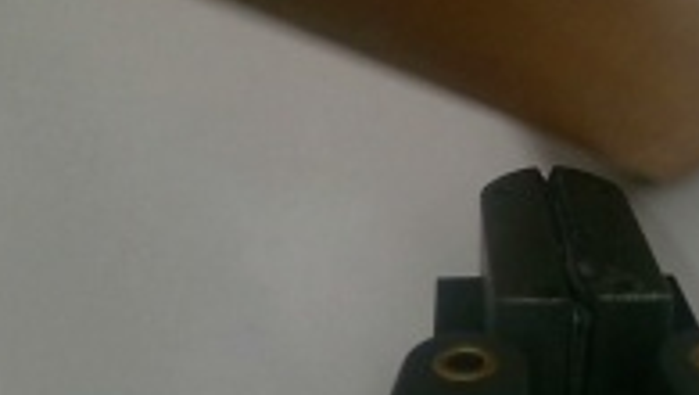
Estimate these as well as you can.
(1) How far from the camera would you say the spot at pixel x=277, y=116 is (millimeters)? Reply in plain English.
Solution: The depth of the spot at pixel x=277, y=116 is 138 mm.
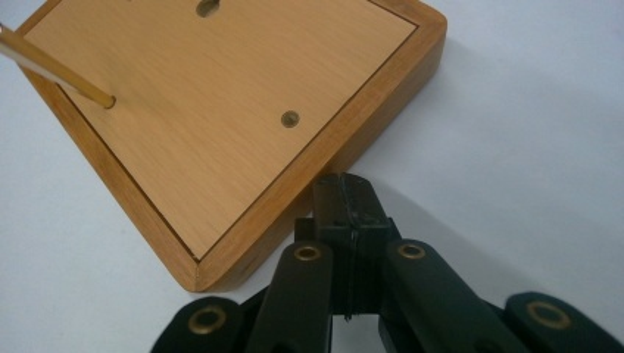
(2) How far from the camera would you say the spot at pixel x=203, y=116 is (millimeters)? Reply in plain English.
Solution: The depth of the spot at pixel x=203, y=116 is 119 mm.
